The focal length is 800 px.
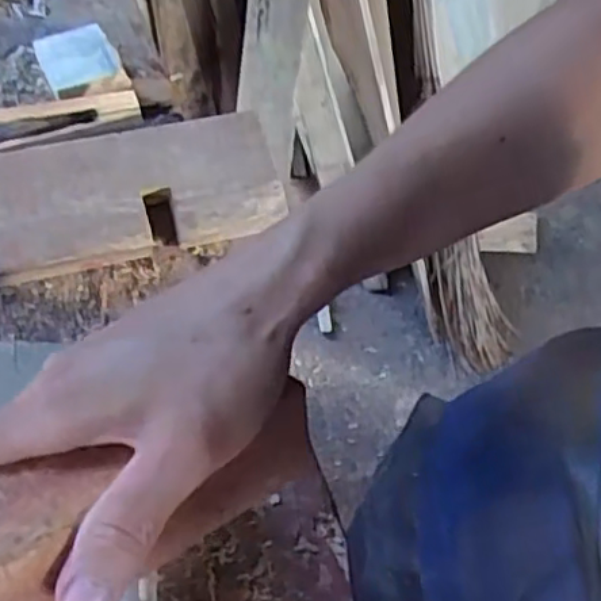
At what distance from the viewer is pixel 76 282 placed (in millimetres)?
664

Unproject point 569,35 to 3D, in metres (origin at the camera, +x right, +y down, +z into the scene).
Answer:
(0.107, -0.106, 0.328)

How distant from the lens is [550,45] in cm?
32.8

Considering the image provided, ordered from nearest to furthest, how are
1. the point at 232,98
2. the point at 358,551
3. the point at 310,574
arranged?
1. the point at 358,551
2. the point at 310,574
3. the point at 232,98

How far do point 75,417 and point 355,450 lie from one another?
1.061 m

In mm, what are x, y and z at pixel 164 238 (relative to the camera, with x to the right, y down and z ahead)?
(-120, -54, 694)

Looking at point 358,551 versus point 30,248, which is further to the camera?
point 30,248

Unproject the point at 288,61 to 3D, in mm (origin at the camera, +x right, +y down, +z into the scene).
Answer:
(-19, -348, 1168)

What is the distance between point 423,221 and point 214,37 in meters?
1.096

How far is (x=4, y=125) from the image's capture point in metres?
0.669

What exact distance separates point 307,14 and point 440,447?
82.7cm

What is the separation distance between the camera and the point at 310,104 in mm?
1214

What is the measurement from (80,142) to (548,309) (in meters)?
0.922

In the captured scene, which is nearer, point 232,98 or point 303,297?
point 303,297

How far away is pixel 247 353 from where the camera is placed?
10.11 inches

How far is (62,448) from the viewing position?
255 millimetres

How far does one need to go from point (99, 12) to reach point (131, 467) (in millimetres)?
659

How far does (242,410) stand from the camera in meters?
0.250

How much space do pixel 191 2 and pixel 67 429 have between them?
108.2 cm

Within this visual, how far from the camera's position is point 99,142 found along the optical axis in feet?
2.187

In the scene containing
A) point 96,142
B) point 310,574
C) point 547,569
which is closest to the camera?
point 547,569

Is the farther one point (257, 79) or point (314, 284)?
point (257, 79)

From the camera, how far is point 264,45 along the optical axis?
1.146 m
